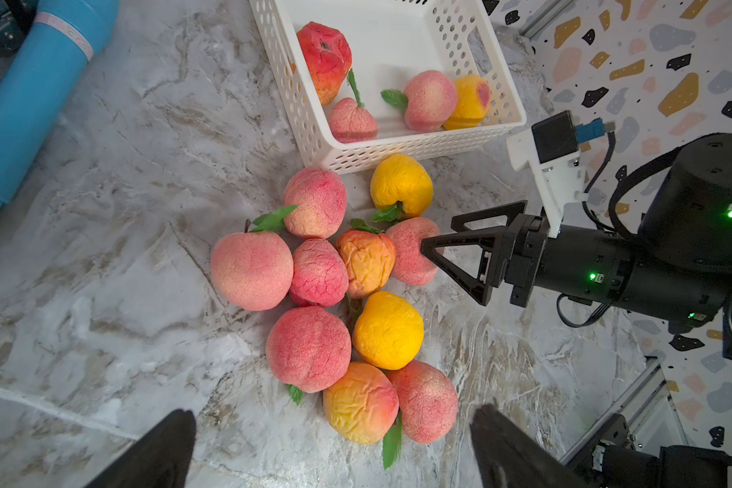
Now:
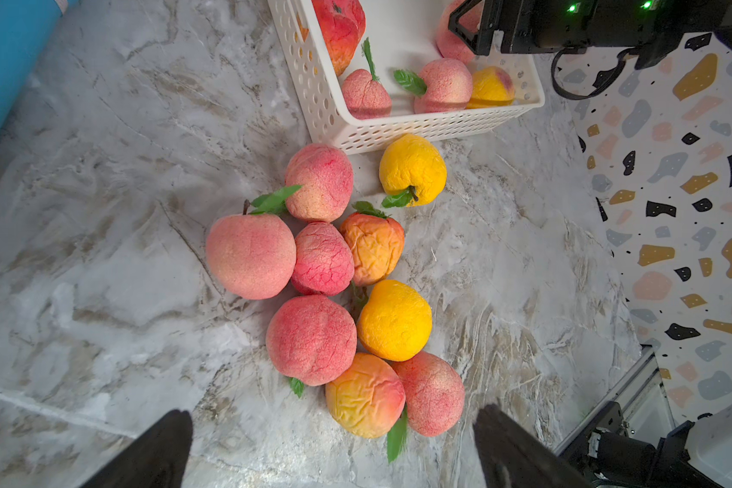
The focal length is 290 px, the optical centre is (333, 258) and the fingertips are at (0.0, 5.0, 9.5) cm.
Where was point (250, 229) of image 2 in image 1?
[250, 246]
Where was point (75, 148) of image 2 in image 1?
[95, 176]
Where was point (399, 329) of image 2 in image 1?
[391, 338]
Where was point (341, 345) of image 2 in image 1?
[335, 353]
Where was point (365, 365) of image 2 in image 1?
[360, 372]
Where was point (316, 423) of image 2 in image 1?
[315, 431]
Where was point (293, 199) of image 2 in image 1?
[290, 218]
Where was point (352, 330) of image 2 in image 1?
[346, 339]
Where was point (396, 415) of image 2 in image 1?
[390, 420]
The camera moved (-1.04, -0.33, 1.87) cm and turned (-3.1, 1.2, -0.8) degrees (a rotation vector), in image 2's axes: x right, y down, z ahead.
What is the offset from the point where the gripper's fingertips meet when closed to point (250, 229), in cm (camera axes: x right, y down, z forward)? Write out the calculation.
Same point in image 1: (250, 246)
Lens distortion: small
Corrected for the turn = (250, 246) rotated by (3.1, -1.2, 0.8) degrees = (243, 229)
Disparity in x = 243 − 250 = -7 px, too small to triangulate
Estimated depth ≈ 20.8 cm
Right of the camera ≈ -6.0 cm
Down from the camera ≈ -1.9 cm
Offset = (right, down, depth) − fingertips = (-6.0, -1.9, 20.8) − (0.0, 5.0, 9.5) = (-6.0, -6.9, 11.3) cm
Between the fingers? no
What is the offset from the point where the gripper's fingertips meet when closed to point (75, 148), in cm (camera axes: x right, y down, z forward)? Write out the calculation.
Same point in image 1: (95, 176)
Lens distortion: small
Corrected for the turn = (95, 176) rotated by (3.1, -1.2, 0.8) degrees = (82, 154)
Disparity in x = 82 − 75 = 7 px, too small to triangulate
Estimated depth ≈ 22.3 cm
Right of the camera ≈ -19.9 cm
Down from the camera ≈ -8.0 cm
Offset = (right, down, depth) − fingertips = (-19.9, -8.0, 22.3) − (0.0, 5.0, 9.5) = (-19.9, -13.0, 12.8) cm
Between the fingers? no
